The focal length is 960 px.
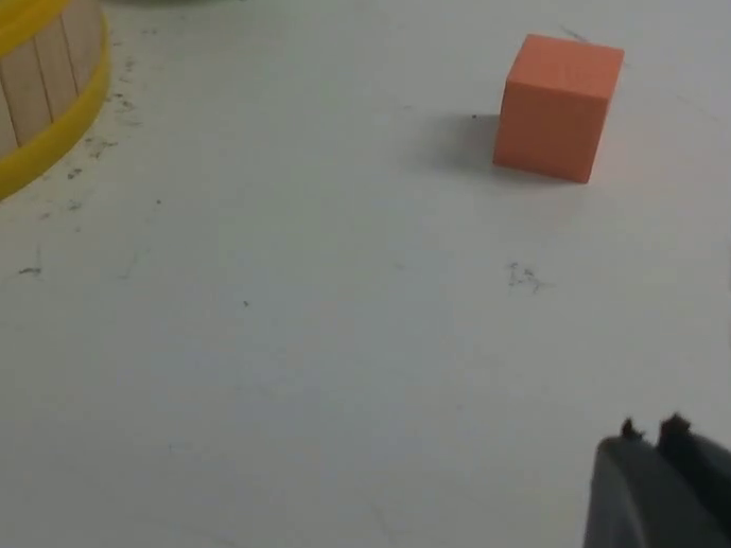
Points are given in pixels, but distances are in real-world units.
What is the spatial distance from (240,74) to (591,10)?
0.531 ft

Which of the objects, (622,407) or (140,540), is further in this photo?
(622,407)

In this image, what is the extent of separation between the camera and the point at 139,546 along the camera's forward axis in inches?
9.30

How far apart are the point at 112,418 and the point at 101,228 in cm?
8.4

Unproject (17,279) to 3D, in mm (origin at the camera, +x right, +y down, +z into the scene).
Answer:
(-113, 2, 304)

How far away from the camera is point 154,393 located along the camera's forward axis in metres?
0.272

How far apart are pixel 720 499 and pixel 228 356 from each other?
0.657 ft

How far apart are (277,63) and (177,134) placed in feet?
0.205

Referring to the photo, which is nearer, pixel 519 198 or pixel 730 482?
pixel 730 482

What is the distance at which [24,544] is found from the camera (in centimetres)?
23.5

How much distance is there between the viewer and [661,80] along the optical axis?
401 mm

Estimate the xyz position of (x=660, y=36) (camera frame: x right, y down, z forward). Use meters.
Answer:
(0.125, -0.101, 0.426)

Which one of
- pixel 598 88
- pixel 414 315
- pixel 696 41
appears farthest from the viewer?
pixel 696 41

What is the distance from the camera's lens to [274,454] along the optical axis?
0.848 ft

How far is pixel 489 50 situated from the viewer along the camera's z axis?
0.416 metres

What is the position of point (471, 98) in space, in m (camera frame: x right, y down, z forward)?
(0.042, -0.070, 0.388)

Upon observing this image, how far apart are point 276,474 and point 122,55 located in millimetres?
226

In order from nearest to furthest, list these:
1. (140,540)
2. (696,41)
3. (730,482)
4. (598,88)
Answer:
1. (730,482)
2. (140,540)
3. (598,88)
4. (696,41)

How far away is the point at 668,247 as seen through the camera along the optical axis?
0.327m

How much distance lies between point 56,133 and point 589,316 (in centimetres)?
19.6

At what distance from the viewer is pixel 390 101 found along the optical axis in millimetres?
386

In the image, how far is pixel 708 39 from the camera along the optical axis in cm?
42.5
